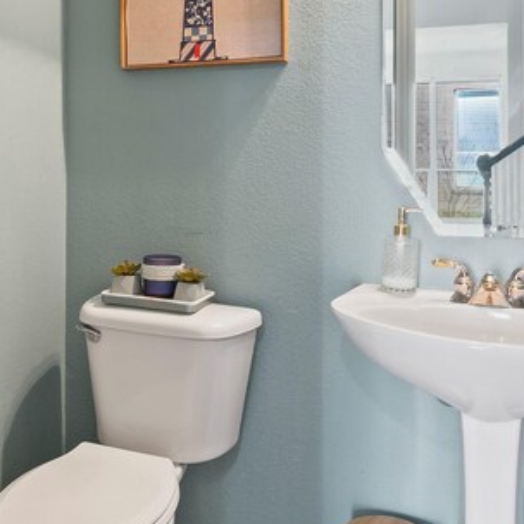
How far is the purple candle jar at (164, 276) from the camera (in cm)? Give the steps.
Edges: (162, 253), (162, 298)
Real size ≈ 10.9 cm
Size in the image = 298 - 253 = 45 px
Focal length ≈ 660 px
Depth = focal length · real size / size in the image = 660 · 10.9 / 45 = 159.9 cm
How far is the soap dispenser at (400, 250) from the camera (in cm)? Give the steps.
Edges: (405, 206), (399, 295)
Real size ≈ 19.9 cm
Size in the image = √((405 - 399)² + (295 - 206)²) = 89 px
Depth = focal length · real size / size in the image = 660 · 19.9 / 89 = 147.6 cm
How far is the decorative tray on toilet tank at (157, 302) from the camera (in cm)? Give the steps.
Edges: (99, 299), (212, 299)
Real size ≈ 27.3 cm
Size in the image = 212 - 99 = 113 px
Depth = focal length · real size / size in the image = 660 · 27.3 / 113 = 159.5 cm
